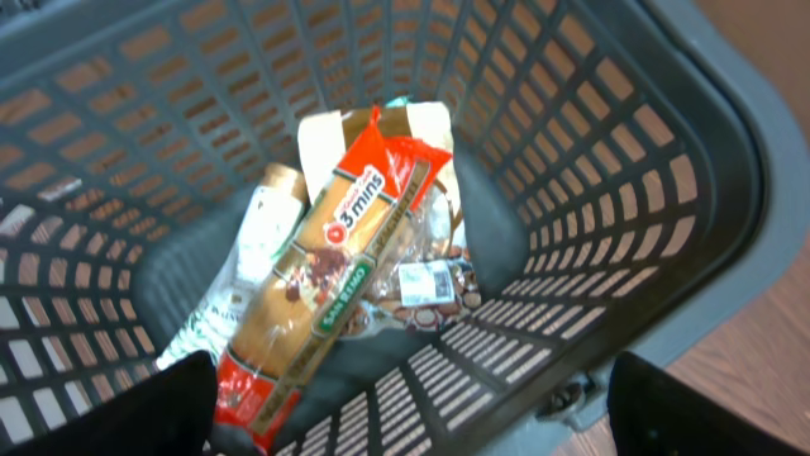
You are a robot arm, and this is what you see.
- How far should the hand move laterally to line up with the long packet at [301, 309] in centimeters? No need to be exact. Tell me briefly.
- Should be 9cm left.
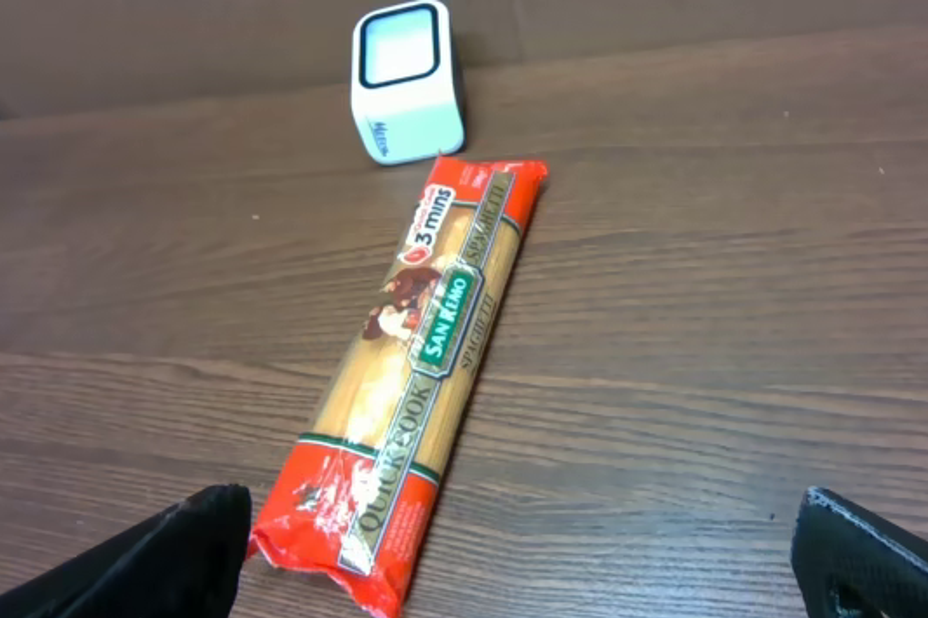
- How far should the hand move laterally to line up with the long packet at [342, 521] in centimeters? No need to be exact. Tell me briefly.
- Should be 8cm left.
